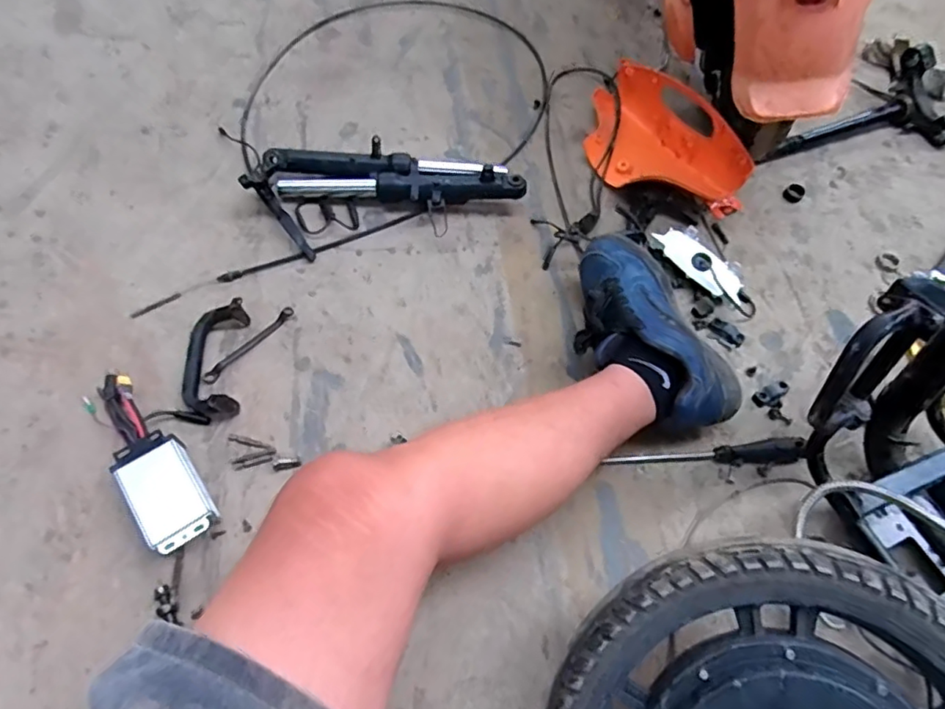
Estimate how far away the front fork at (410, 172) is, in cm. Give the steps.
Opposite edges: (263, 172), (526, 182)
Actual span across the line of sight ~ 39.3 cm
Span in pixels = sqrt((526 - 263)**2 + (182 - 172)**2) = 263 px
Focal length ~ 580 px
Distance from the camera = focal length * actual span / span in pixels = 580 * 39.3 / 263 = 86.7 cm
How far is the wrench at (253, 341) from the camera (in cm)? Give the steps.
Opposite edges: (204, 382), (292, 308)
Actual span across the line of sight ~ 14.7 cm
Span in pixels = sqrt((292 - 204)**2 + (382 - 308)**2) = 115 px
Distance from the camera = focal length * actual span / span in pixels = 580 * 14.7 / 115 = 74.1 cm
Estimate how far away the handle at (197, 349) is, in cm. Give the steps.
Opposite edges: (234, 298), (219, 421)
Actual span across the line of sight ~ 15.2 cm
Span in pixels = sqrt((234 - 219)**2 + (421 - 298)**2) = 124 px
Distance from the camera = focal length * actual span / span in pixels = 580 * 15.2 / 124 = 71.1 cm
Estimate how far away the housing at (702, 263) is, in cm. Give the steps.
Opposite edges: (650, 233), (744, 308)
Actual span across the line of sight ~ 17.4 cm
Span in pixels = sqrt((744 - 650)**2 + (308 - 233)**2) = 120 px
Distance from the camera = focal length * actual span / span in pixels = 580 * 17.4 / 120 = 84.1 cm
